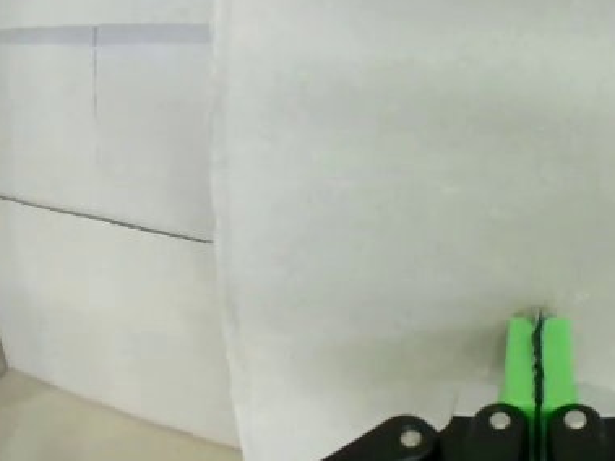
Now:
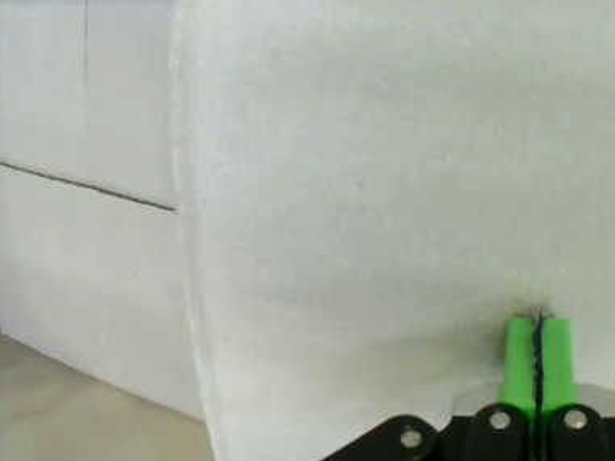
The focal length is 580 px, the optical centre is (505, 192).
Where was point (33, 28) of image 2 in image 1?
[41, 67]
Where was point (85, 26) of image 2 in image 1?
[94, 65]
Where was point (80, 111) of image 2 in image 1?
[90, 146]
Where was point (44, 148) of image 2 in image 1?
[54, 182]
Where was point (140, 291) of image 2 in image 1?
[151, 317]
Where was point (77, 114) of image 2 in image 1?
[87, 149]
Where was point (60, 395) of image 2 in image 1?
[72, 422]
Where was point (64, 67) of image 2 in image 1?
[73, 104]
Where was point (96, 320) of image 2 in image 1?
[107, 348]
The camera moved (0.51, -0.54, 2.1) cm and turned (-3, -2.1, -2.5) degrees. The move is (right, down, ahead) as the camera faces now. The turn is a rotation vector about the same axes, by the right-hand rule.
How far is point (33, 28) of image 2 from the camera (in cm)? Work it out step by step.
Match in image 1: (41, 67)
Lens distortion: too large to triangulate
Depth by eye ≈ 20.4 cm
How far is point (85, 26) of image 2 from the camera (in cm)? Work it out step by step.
Match in image 1: (94, 65)
Lens distortion: too large to triangulate
Depth by eye ≈ 20.3 cm
